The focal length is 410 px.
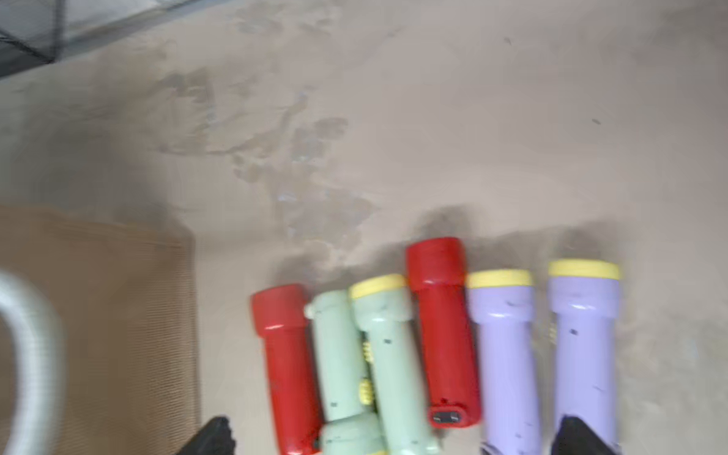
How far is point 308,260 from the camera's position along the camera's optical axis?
375mm

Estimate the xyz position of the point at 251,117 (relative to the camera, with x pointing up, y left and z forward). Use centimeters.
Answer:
(10.8, 11.5, 43.7)

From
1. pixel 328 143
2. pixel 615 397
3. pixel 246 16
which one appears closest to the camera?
pixel 615 397

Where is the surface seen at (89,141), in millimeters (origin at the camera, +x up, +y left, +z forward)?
(97, 325, 516)

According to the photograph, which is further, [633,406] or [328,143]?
[328,143]

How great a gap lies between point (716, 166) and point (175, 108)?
51.4 cm

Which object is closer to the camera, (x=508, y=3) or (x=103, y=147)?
(x=508, y=3)

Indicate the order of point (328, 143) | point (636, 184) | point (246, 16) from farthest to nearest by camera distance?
point (246, 16)
point (328, 143)
point (636, 184)

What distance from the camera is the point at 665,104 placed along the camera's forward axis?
0.974 feet

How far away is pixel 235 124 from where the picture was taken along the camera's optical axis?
44.3 cm

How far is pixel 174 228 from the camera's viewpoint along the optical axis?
1.436 feet

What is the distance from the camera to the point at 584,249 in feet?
0.975

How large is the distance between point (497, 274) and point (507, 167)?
0.323ft

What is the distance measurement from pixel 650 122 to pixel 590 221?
86 millimetres

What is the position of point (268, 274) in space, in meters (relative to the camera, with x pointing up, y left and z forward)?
(-0.040, 0.085, 0.386)

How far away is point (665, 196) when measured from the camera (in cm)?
28.5

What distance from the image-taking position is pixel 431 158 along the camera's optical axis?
356 mm

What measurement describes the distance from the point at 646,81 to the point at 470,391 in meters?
0.261

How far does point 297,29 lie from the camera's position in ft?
1.455

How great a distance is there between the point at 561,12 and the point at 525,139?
11.5 cm

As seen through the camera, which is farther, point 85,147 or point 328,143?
point 85,147

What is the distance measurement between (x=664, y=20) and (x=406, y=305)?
0.298 metres

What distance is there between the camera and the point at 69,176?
513 mm
